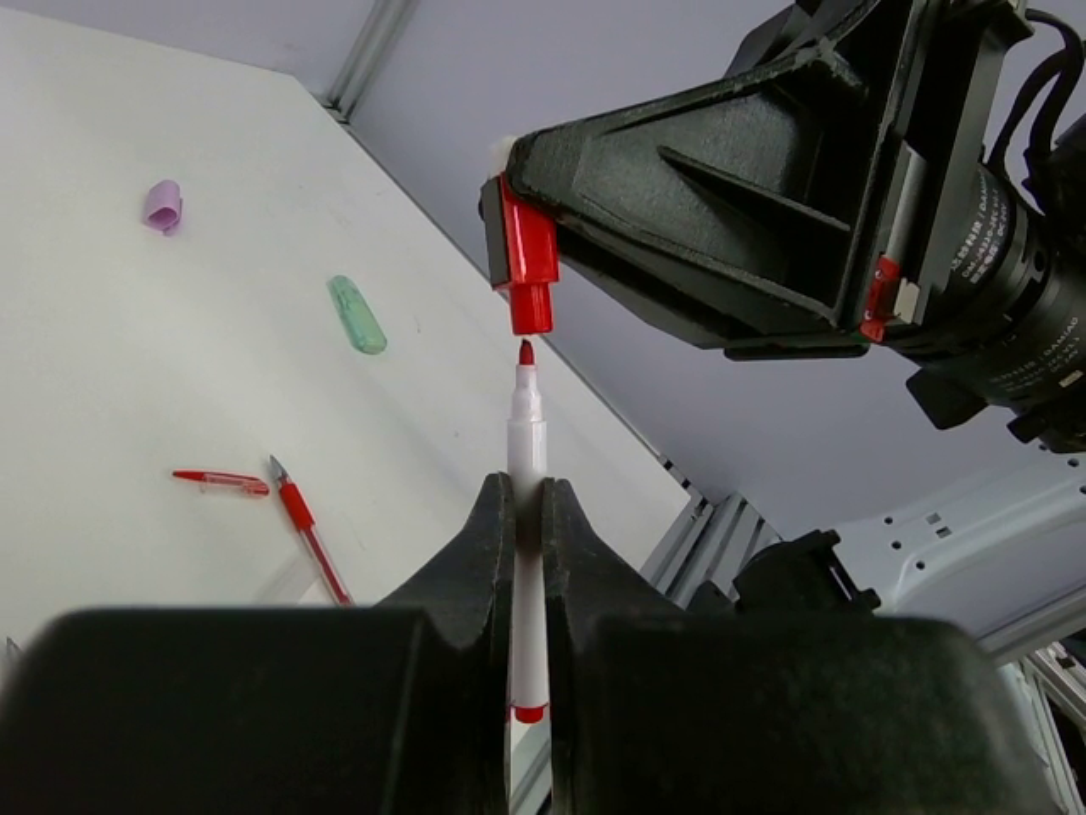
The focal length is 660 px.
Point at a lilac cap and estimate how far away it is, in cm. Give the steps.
Pixel: (163, 202)
Edge pixels: (160, 229), (167, 180)
Span in the image = sqrt((167 - 160)^2 + (229 - 180)^2) = 49 px
Physical span: about 3.8 cm
Depth = focal length * physical span / span in the image = 660 * 3.8 / 49 = 51.2 cm
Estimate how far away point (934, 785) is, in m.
0.030
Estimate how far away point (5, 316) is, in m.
0.360
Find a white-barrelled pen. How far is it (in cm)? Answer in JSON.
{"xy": [526, 442], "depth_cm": 13.7}
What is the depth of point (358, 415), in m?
0.485
